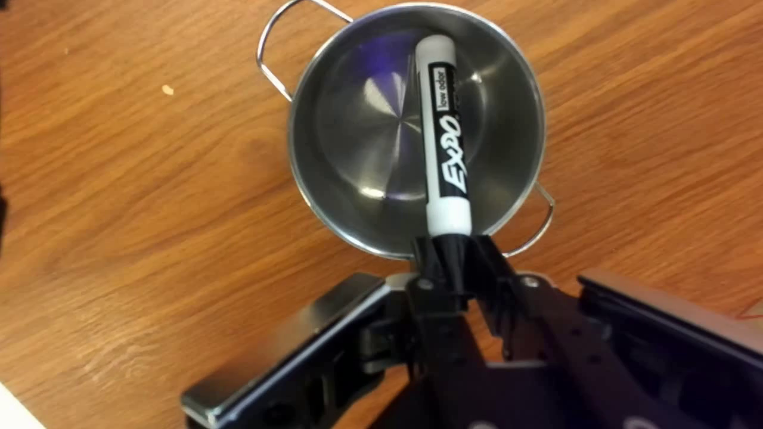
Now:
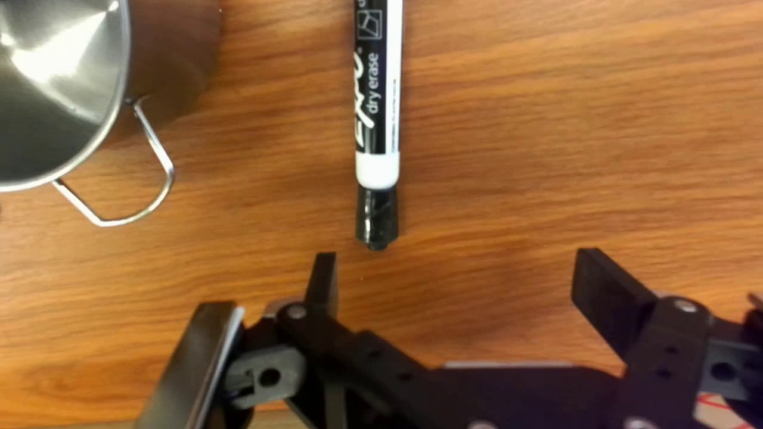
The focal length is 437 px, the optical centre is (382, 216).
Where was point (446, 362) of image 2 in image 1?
[691, 299]
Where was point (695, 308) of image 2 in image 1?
on the gripper
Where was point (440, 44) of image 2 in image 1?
[641, 63]
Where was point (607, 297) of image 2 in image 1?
on the gripper
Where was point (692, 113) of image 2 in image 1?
out of view
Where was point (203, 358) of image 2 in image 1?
on the gripper
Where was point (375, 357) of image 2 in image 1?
on the gripper
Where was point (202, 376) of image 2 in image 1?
on the gripper
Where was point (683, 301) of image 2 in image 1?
on the gripper
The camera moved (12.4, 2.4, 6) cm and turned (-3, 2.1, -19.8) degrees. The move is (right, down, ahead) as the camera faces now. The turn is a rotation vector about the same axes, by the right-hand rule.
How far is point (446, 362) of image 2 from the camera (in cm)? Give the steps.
Match in image 1: (691, 299)
Lens distortion: small
Without the rotation = (691, 299) rotated by (3, -2.1, 19.8) degrees = (623, 367)
Shift in x = 623 − 446 = 177 px
Pixels from centre = 623 − 382 = 241 px
Depth = (focal length × move right − pixels from centre × move ahead) / shift = (437 × 12.4 − 241 × 6) / 177 = (5418.8 − 1446) / 177 = 3972.8 / 177 = 22.4 cm
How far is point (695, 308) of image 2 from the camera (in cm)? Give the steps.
Match in image 1: it moves with the camera, so can't triangulate
Depth by eye ≈ 11.6 cm
